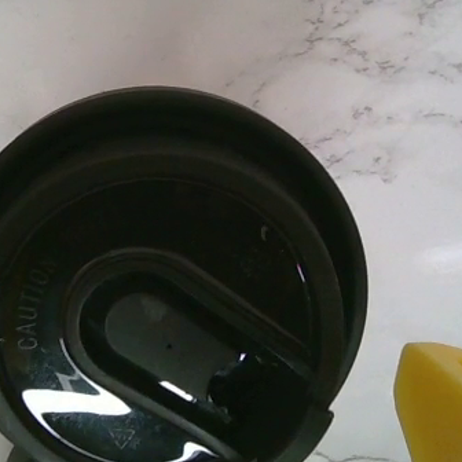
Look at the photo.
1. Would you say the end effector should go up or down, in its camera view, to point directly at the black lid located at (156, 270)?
up
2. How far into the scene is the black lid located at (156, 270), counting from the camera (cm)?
10
